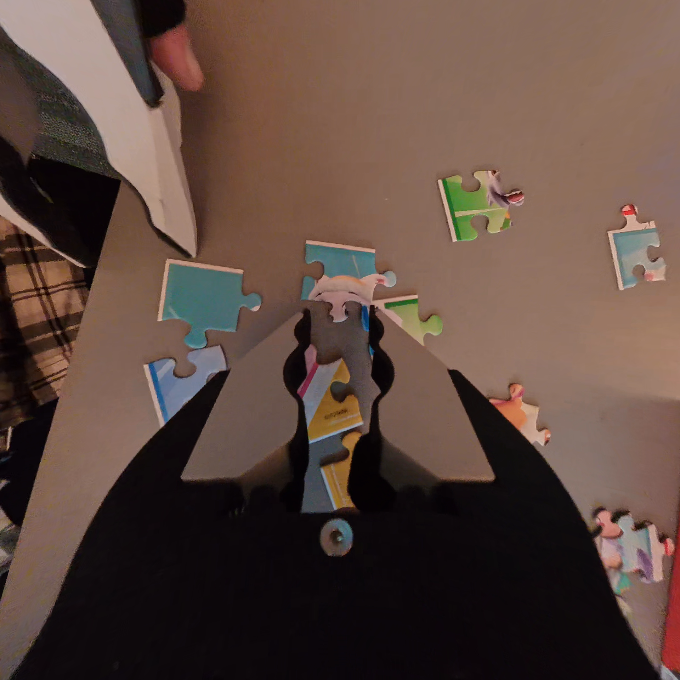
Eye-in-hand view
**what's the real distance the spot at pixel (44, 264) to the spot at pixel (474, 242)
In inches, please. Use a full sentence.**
The real-world distance between the spot at pixel (44, 264) and the spot at pixel (474, 242) is approximately 13.4 in.

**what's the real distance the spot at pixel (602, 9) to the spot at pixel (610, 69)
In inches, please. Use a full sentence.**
The real-world distance between the spot at pixel (602, 9) and the spot at pixel (610, 69) is approximately 1.5 in.

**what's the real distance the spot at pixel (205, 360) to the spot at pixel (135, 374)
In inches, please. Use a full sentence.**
The real-world distance between the spot at pixel (205, 360) and the spot at pixel (135, 374) is approximately 1.4 in.

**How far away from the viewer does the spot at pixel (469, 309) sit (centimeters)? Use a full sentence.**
The camera sees the spot at pixel (469, 309) at a depth of 16.8 cm.

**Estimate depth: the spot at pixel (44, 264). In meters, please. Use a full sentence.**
The camera is separated from the spot at pixel (44, 264) by 0.243 m.

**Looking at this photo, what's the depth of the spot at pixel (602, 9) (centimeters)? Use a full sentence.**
In this image, the depth of the spot at pixel (602, 9) is roughly 17.7 cm.

